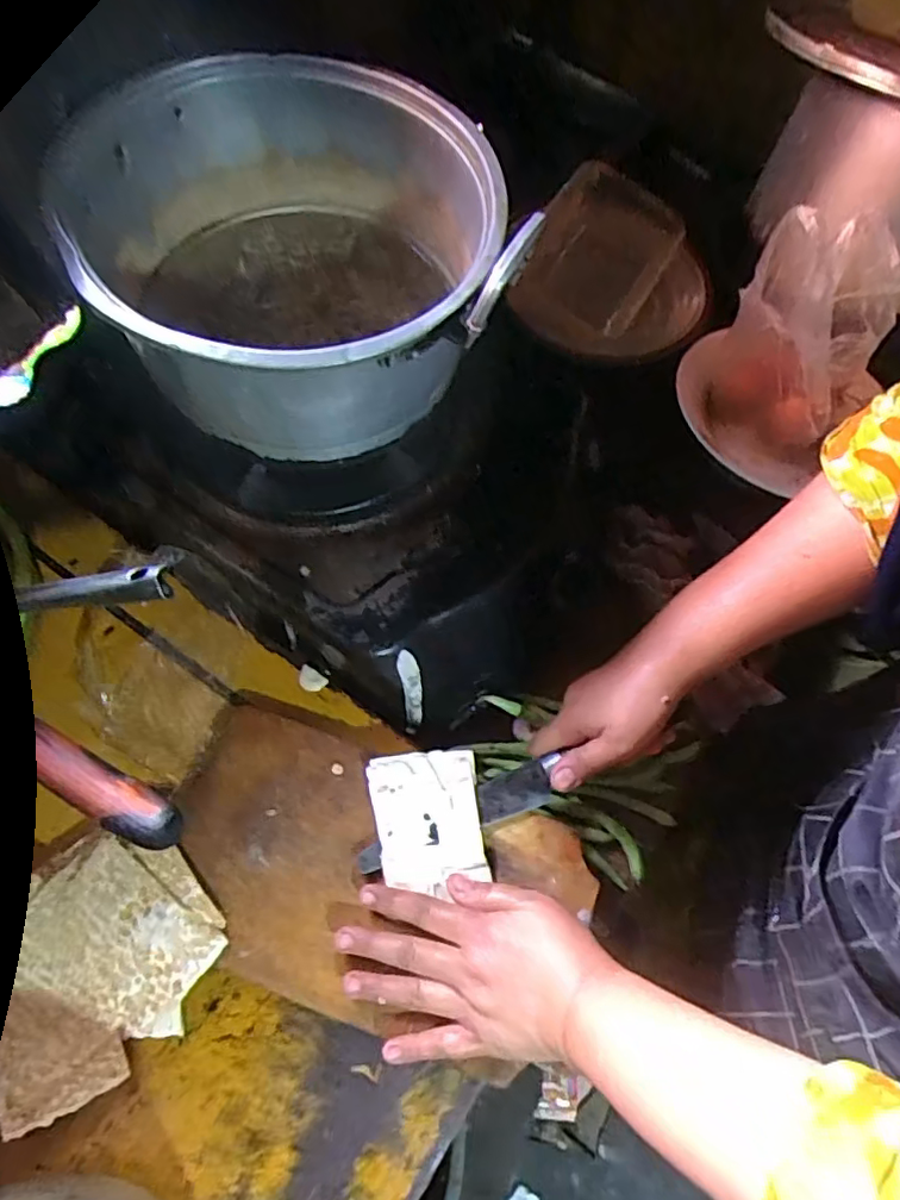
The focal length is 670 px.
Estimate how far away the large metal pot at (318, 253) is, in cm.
40.5
